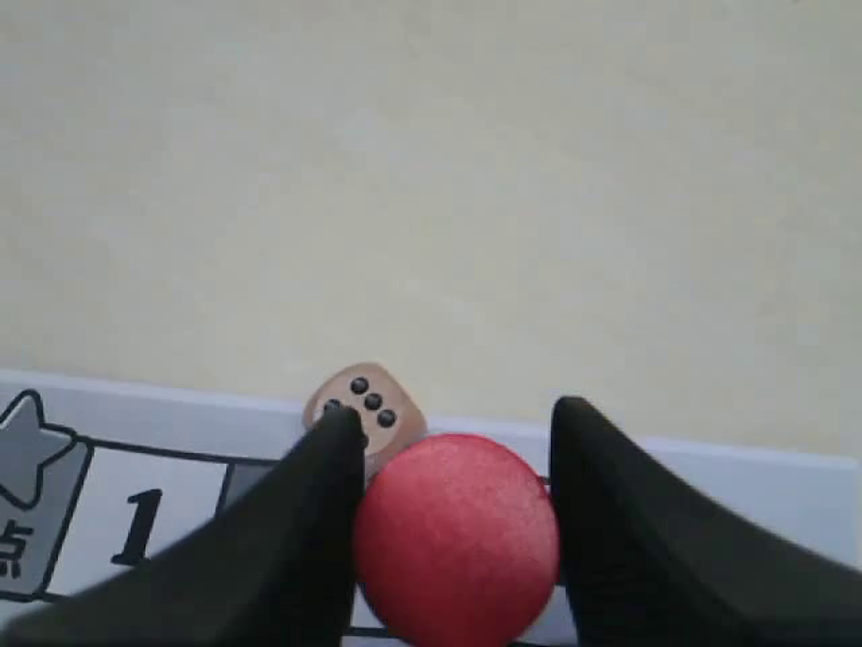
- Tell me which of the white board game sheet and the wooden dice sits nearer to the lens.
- The wooden dice.
